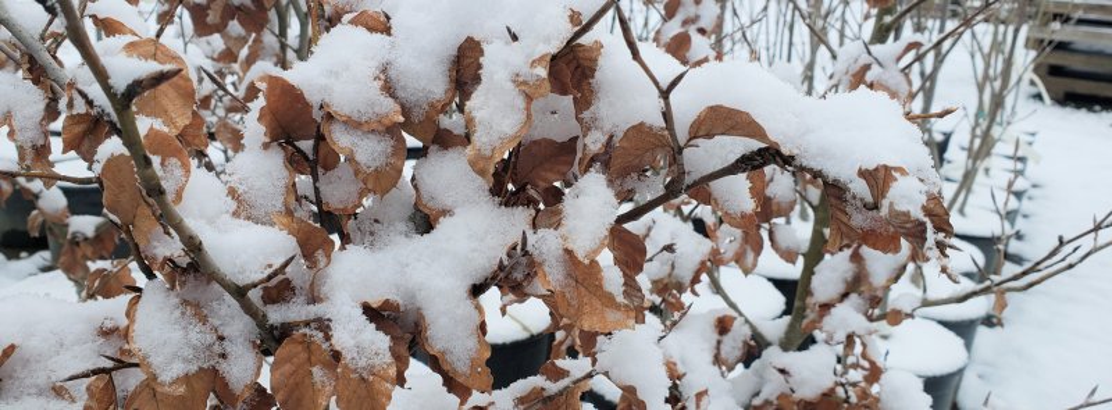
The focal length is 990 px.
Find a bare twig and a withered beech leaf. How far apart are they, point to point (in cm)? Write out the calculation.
Bare twig: pixel (708, 178), depth ≈ 72.0 cm
Withered beech leaf: pixel (727, 125), depth ≈ 66.8 cm
Gap in the image plane ≈ 3.5 cm
Depth gap = 72.0 - 66.8 = 5.2 cm
Total distance = sqrt(gap in the image plane^2 + depth gap^2) = sqrt(3.5^2 + 5.2^2) = 6.3 cm
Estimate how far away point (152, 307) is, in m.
0.671
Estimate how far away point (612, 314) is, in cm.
68.4
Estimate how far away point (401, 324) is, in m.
0.731
